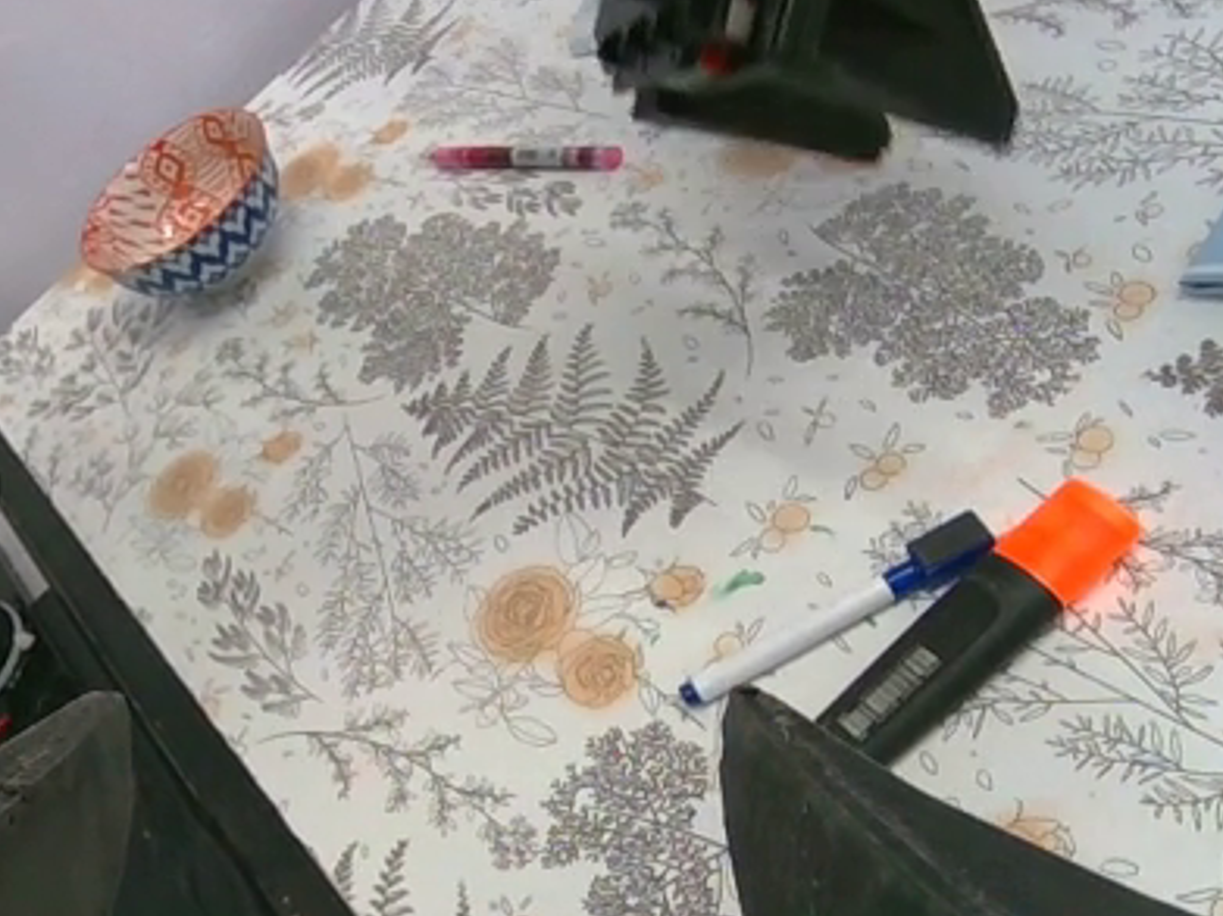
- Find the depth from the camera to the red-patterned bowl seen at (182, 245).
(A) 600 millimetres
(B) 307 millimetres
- (A)
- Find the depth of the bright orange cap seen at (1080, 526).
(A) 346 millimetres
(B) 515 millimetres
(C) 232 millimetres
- (A)
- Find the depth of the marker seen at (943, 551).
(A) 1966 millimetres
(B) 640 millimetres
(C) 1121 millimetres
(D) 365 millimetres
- (D)
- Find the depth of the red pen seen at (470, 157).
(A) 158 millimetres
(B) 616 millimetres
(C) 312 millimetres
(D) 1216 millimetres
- (B)
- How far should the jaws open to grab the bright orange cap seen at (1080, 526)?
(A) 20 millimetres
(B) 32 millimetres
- (B)
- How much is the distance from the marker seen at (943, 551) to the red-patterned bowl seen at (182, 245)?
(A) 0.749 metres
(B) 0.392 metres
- (B)
